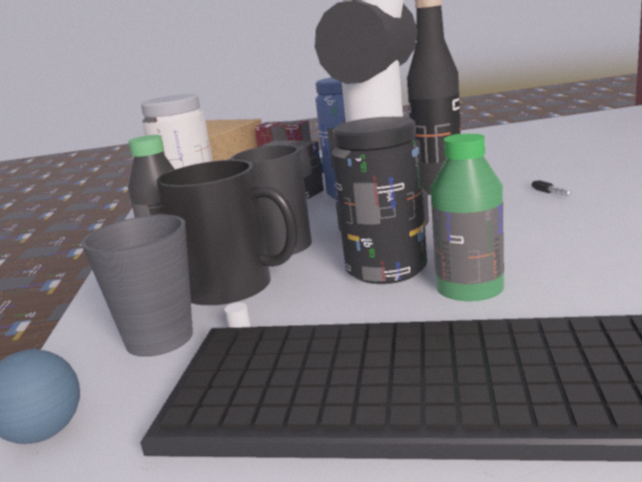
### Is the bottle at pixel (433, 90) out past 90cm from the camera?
no

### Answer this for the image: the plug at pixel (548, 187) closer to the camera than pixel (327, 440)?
no

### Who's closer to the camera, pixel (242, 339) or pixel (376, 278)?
Pixel (242, 339) is closer to the camera.

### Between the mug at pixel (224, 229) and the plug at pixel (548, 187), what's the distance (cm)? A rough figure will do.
39cm or so.

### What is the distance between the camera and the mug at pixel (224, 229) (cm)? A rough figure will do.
The camera is 52cm from the mug at pixel (224, 229).

